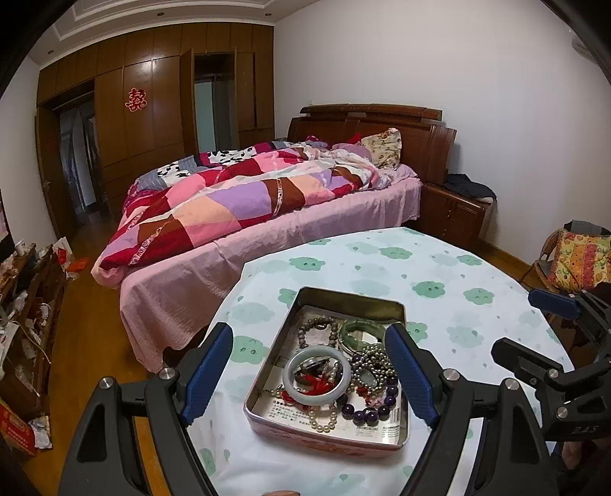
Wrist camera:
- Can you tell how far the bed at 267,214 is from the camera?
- From where the picture was taken, the bed at 267,214 is about 95.4 centimeters away.
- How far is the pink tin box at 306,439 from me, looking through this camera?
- The z-distance from the camera to the pink tin box at 306,439 is 16.0 centimeters.
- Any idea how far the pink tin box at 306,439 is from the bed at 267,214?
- A string stretched from the pink tin box at 306,439 to the bed at 267,214 would measure 88.5 centimeters.
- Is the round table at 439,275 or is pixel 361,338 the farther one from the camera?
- Comparing how far the round table at 439,275 and pixel 361,338 are from the camera, the farther is the round table at 439,275.
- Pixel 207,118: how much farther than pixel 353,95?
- From the viewpoint, pixel 207,118 is farther than pixel 353,95 by approximately 110.2 centimeters.
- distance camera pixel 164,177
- The camera depth at pixel 164,177 is 130.6 centimeters.
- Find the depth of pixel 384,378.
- The camera is separated from pixel 384,378 by 22.9 centimeters.
